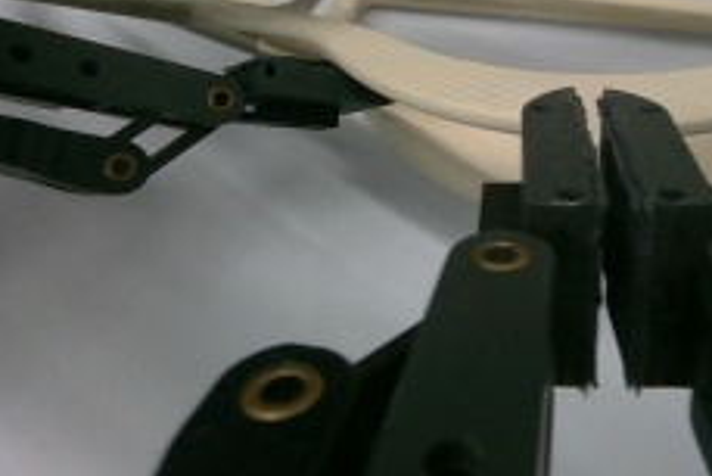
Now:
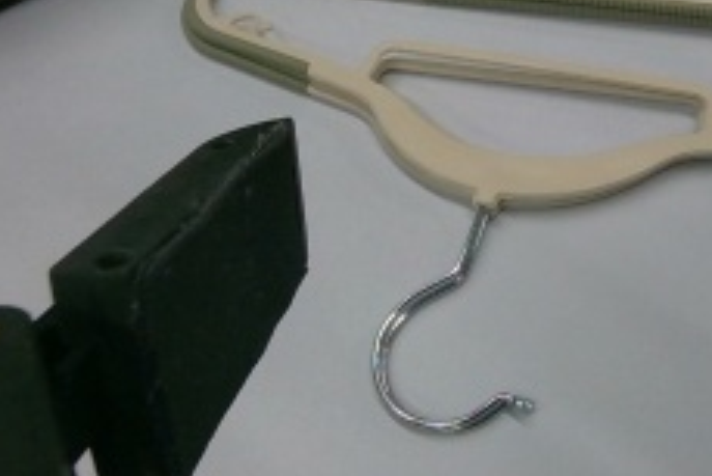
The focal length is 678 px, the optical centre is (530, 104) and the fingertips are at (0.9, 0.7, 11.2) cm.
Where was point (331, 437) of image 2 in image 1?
out of view
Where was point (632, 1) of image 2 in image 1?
out of view
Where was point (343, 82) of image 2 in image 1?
[301, 25]
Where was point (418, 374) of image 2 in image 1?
out of view
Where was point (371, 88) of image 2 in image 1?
[348, 30]
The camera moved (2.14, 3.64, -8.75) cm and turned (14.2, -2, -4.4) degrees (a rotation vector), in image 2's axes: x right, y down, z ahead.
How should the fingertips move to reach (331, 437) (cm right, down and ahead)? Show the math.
Same point in image 1: out of view, so can't triangulate
Depth ≈ 19.7 cm
Right of the camera = (x - centre x) × depth / focal length = (331 - 530) × 19.7 / 678 = -5.8 cm
Down from the camera = (y - centre y) × depth / focal length = (437 - 104) × 19.7 / 678 = 9.7 cm
From the fingertips = (right, down, depth) - fingertips = (-5.8, 9.7, 19.7) - (0.9, 0.7, 11.2) = (-6.7, 9.0, 8.5) cm
Between the fingers? no
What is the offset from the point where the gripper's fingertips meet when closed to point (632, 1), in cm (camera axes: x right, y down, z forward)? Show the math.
Same point in image 1: out of view, so can't triangulate
Depth ≈ 32.0 cm
Right of the camera = (x - centre x) × depth / focal length = (632 - 530) × 32.0 / 678 = 4.8 cm
Down from the camera = (y - centre y) × depth / focal length = (1 - 104) × 32.0 / 678 = -4.9 cm
From the fingertips = (right, down, depth) - fingertips = (4.8, -4.9, 32.0) - (0.9, 0.7, 11.2) = (3.9, -5.6, 20.8) cm
Between the fingers? no
